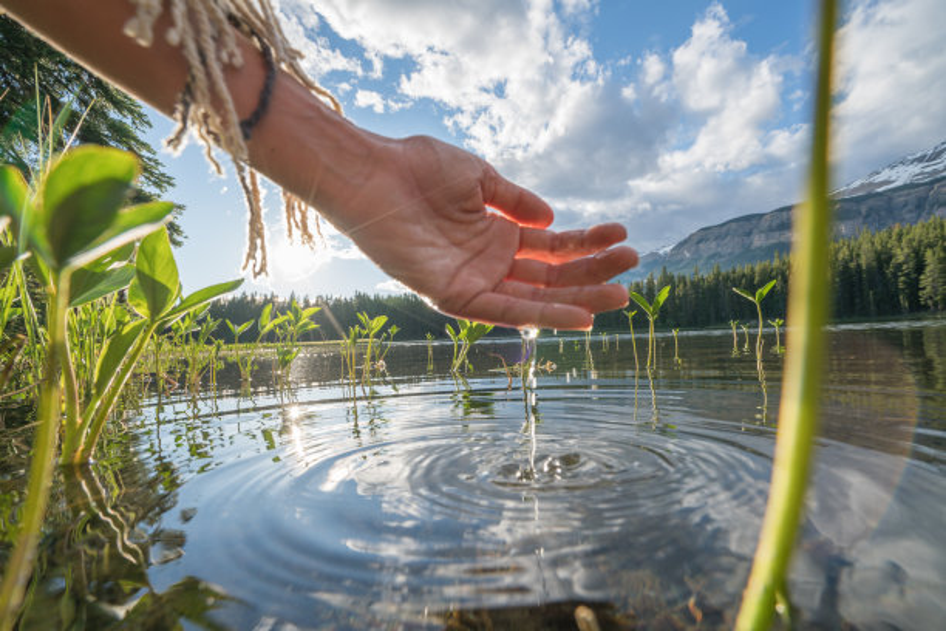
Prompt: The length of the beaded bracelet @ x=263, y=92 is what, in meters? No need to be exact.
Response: 0.06 m

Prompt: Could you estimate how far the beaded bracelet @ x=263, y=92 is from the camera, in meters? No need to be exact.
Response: 0.35 m

